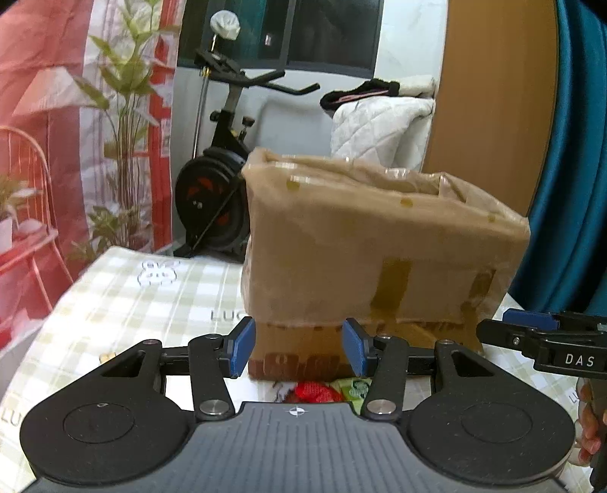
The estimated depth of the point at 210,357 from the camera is 8.6 centimeters.
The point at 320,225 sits 21.0 centimeters from the camera.
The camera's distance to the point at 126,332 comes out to 32.4 centimeters.
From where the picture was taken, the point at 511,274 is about 25.6 centimeters away.
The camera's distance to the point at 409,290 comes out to 24.8 centimeters.
